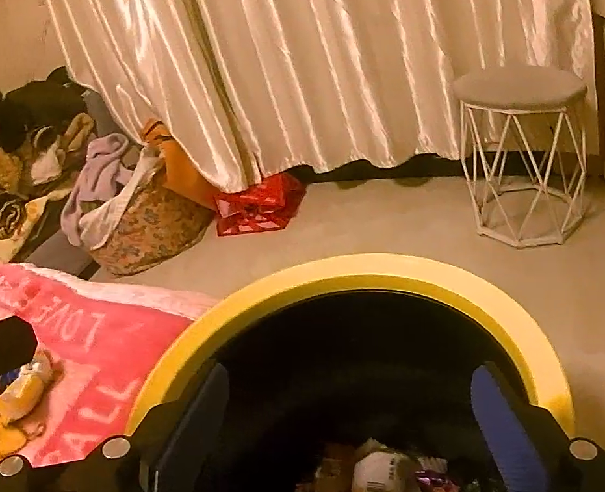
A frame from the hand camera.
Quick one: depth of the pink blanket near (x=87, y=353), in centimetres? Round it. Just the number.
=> 38
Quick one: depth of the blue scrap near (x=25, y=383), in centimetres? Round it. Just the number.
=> 32
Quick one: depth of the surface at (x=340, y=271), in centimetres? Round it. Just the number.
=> 30
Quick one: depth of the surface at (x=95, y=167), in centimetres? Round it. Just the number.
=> 145
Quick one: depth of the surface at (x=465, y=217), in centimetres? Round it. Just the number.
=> 118
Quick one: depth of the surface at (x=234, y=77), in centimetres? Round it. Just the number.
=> 137
